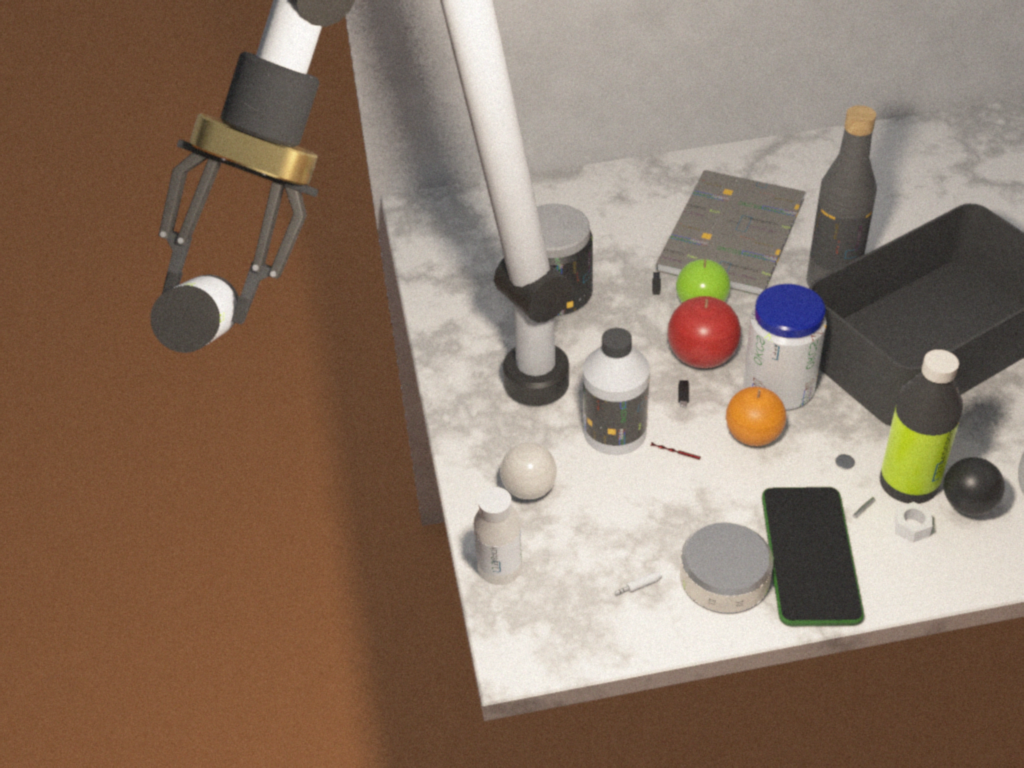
<question>Find the distance between point (875,189) and the camera. [metres] Leave out the unit.</question>
<answer>1.43</answer>
<question>the bin at (926,307) further from lens than the ball at (528,470)
(Y/N)</question>
<answer>Y</answer>
<question>How far is the can at (726,567) from me, looking through this camera (metres)? Leave out the unit.</question>
<answer>1.23</answer>
<question>At what distance from the camera does the bottle at (615,395) appear (metres)? Leave out the unit.</question>
<answer>1.31</answer>
<question>I wonder if point (829,362) is further away from the camera than point (277,203). (Y/N)</question>
<answer>Y</answer>
<question>Where along the depth axis is point (650,527), counting from the camera (metres)? Leave out the unit.</question>
<answer>1.31</answer>
<question>Can you tell how far point (528,134) is from the camera (metres)? Leave out the unit.</question>
<answer>1.67</answer>
